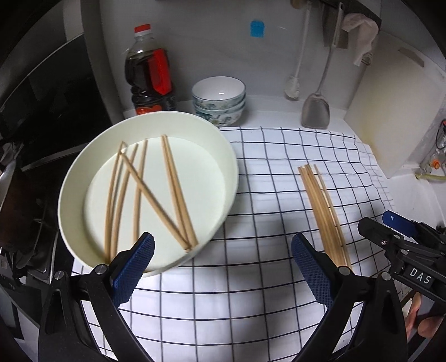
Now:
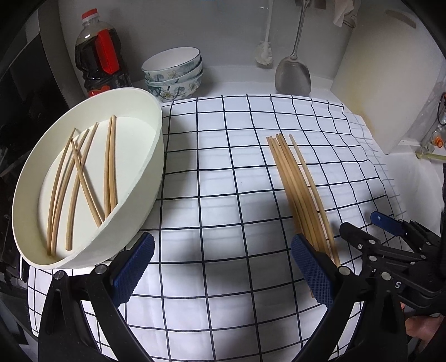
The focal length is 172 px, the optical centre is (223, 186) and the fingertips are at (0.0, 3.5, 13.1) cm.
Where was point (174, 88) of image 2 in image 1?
[222, 117]
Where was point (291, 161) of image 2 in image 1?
[317, 187]
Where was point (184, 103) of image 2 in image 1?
[230, 131]
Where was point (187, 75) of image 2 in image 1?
[235, 107]
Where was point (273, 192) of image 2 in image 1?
[305, 211]
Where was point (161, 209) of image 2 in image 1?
[224, 223]
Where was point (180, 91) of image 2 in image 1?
[227, 120]
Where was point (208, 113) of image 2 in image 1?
[251, 143]
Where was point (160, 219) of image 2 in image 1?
[224, 232]
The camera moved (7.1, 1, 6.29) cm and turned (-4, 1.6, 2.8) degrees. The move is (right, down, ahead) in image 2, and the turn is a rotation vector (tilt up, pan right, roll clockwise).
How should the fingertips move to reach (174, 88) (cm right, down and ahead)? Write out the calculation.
In image 1: (222, 117)
Lens distortion: too large to triangulate
Depth by eye: about 26.2 cm
Right of the camera: about -8.8 cm
Down from the camera: about -17.6 cm
From the fingertips = (right, down, depth) - fingertips = (-8.8, -17.6, 26.2) - (0.0, 3.5, 13.1) = (-8.8, -21.1, 13.1) cm
Between the fingers? no
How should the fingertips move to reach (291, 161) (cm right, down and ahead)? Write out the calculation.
In image 1: (317, 187)
Lens distortion: too large to triangulate
Depth by eye: about 23.6 cm
Right of the camera: about 10.1 cm
Down from the camera: about -3.7 cm
From the fingertips = (right, down, depth) - fingertips = (10.1, -3.7, 23.6) - (0.0, 3.5, 13.1) = (10.1, -7.2, 10.5) cm
Between the fingers? no
